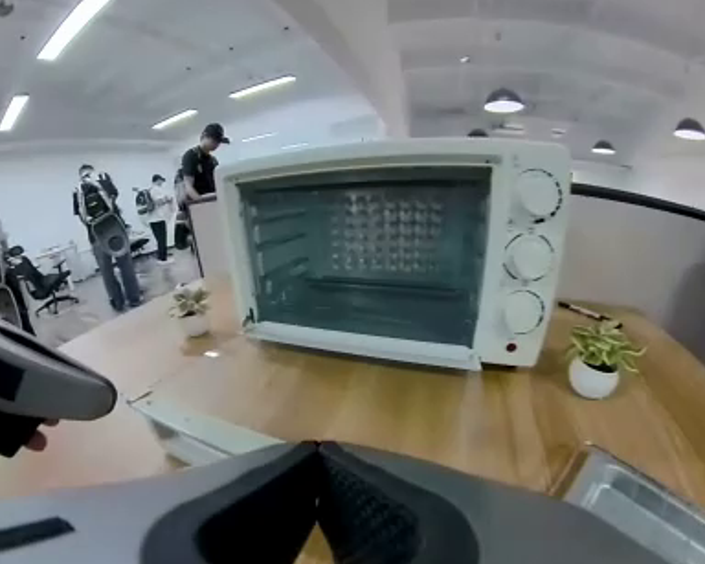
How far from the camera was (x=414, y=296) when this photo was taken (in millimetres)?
364

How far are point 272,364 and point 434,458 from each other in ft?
0.764

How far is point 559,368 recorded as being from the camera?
328 mm

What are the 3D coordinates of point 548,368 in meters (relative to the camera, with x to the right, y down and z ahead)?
(0.269, 0.111, 0.329)

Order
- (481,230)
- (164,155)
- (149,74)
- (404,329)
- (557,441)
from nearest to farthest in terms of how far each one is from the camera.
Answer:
(557,441) → (481,230) → (404,329) → (149,74) → (164,155)

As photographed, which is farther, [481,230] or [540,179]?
[481,230]

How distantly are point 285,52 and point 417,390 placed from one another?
510.4 cm

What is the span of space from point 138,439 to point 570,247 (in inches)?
31.49

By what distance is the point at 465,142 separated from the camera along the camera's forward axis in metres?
0.254

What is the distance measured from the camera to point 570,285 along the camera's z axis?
21.42 inches

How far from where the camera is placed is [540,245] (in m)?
0.256

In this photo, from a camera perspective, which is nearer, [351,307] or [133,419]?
[133,419]

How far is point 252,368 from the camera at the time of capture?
0.344m

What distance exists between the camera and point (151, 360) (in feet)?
1.168

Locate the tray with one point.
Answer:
(700, 541)

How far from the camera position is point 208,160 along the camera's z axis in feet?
7.774

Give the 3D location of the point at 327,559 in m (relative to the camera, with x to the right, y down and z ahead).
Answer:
(-0.011, 0.181, 0.130)

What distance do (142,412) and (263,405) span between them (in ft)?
0.415
